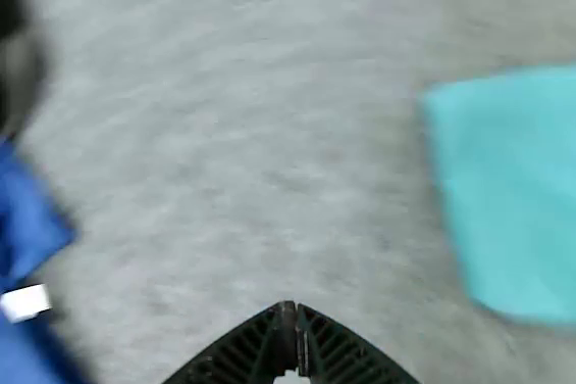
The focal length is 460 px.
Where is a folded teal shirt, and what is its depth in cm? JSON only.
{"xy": [550, 194], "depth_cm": 28.0}
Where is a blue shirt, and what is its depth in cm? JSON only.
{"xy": [36, 378], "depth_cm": 23.2}
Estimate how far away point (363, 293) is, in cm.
27.1
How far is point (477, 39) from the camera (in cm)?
27.9
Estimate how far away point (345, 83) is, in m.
0.274
